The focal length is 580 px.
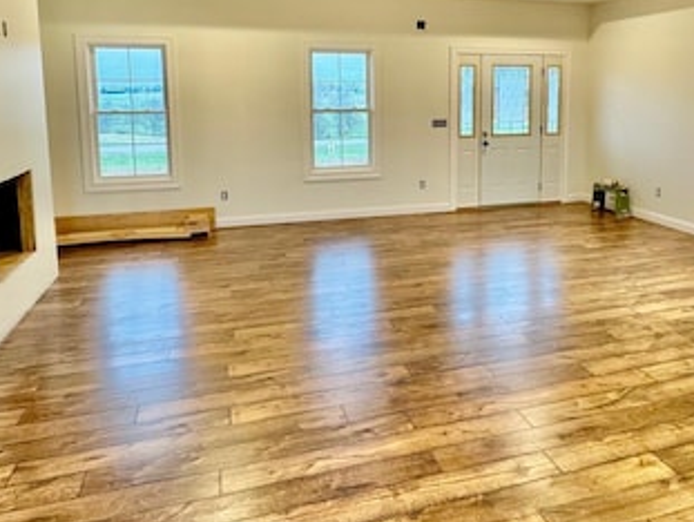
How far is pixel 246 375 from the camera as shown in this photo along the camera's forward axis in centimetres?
335

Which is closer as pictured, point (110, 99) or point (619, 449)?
point (619, 449)

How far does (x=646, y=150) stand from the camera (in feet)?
20.7

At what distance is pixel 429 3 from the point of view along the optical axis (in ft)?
21.0

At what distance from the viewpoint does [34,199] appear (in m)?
4.57

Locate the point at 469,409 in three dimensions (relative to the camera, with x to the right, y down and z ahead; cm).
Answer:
(61, 68, 290)

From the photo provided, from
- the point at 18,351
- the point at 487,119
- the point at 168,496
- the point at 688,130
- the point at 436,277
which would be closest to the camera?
the point at 168,496

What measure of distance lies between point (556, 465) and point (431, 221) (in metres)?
4.43

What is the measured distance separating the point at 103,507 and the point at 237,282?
252 cm

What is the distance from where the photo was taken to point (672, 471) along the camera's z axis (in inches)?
94.0

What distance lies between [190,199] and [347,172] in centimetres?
176

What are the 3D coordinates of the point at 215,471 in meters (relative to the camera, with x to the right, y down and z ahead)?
(-0.50, 0.81, 2.59)

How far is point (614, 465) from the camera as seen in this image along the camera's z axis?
2452mm

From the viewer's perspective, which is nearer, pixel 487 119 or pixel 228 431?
pixel 228 431

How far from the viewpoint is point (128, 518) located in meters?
2.38

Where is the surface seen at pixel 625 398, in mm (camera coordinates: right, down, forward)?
(1409, 662, 2909)

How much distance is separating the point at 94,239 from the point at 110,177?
0.72m

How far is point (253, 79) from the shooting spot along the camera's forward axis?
20.6 feet

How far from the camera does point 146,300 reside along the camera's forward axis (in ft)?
14.9

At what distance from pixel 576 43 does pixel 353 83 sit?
3088 millimetres

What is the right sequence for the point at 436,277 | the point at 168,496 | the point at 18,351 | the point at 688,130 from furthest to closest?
the point at 688,130 → the point at 436,277 → the point at 18,351 → the point at 168,496

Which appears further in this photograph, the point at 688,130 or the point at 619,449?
the point at 688,130

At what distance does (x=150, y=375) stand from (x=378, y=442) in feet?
4.57
